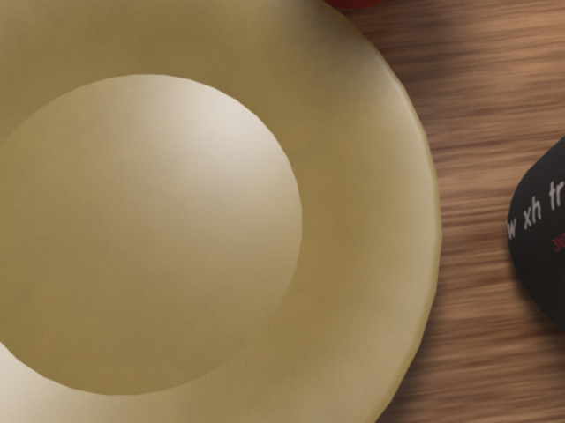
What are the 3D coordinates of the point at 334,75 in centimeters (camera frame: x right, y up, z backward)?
(1.9, 5.1, -21.9)

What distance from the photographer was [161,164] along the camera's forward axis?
22.1 cm

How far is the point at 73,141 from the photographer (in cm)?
22.4

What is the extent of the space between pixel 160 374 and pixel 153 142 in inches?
3.36

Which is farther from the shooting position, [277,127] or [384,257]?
[277,127]

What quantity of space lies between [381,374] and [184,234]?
0.277 feet

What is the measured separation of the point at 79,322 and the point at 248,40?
12.2 cm

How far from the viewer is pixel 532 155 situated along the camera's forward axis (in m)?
0.23

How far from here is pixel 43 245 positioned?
0.693 feet

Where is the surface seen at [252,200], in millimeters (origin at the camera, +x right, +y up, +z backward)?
(-11, 4, -217)

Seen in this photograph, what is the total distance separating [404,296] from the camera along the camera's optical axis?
0.19m

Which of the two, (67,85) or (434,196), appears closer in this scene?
(434,196)

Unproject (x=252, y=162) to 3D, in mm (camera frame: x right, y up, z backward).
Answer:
(-11, 18, -222)

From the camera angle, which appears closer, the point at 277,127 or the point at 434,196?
the point at 434,196

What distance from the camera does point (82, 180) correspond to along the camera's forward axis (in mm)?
219

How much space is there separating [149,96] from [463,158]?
4.89 inches

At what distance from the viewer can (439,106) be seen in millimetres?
234

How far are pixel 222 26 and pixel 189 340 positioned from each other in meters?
0.12

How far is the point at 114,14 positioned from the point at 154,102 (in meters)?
0.04

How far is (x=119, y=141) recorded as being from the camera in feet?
0.73

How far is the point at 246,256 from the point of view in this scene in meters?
0.21
